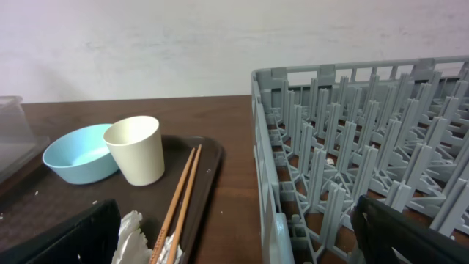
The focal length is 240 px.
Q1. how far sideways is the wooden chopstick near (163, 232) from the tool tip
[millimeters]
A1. 80 millimeters left

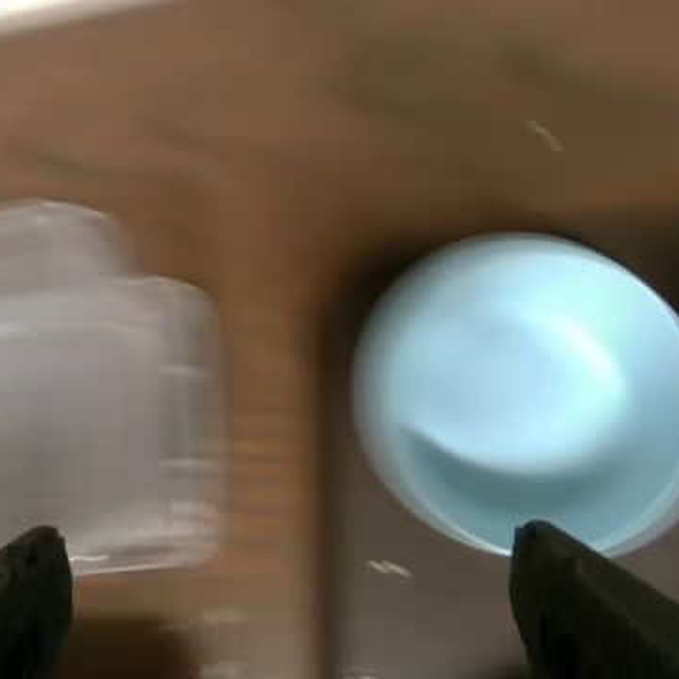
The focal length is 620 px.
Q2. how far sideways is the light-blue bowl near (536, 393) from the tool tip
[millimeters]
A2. 117 millimeters right

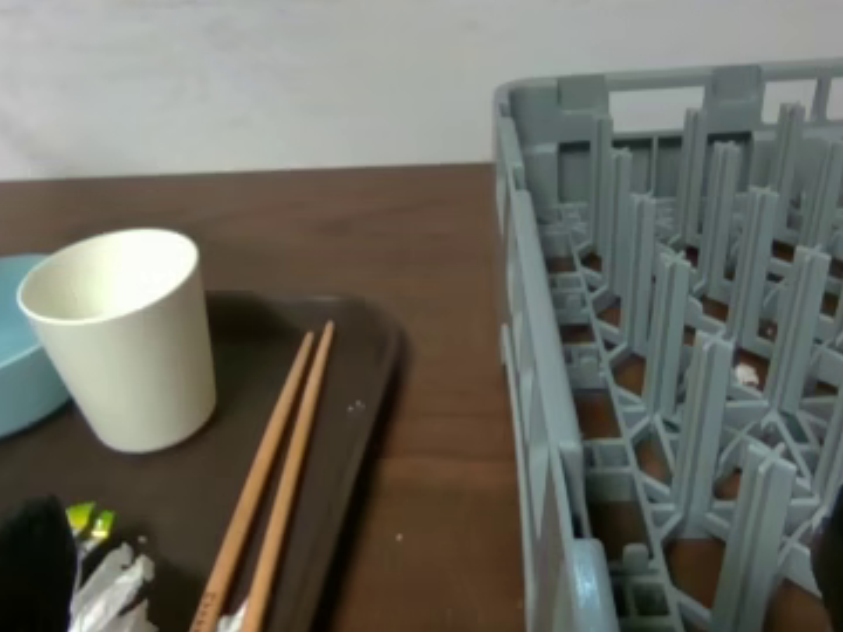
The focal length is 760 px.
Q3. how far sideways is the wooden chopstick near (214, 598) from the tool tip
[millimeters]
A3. 80 millimeters left

